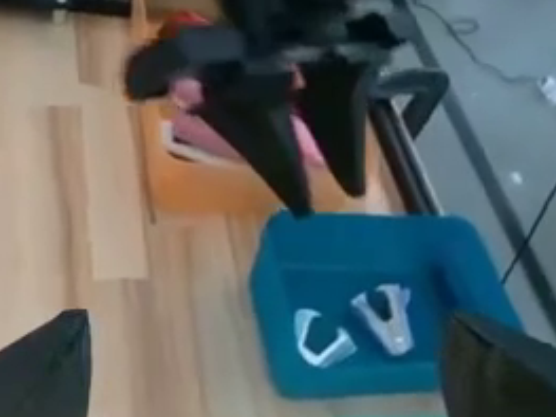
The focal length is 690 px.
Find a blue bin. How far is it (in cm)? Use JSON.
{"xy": [332, 255], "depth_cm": 55.5}
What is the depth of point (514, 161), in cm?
213.7
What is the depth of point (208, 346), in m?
0.500
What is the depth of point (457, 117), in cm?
220.0
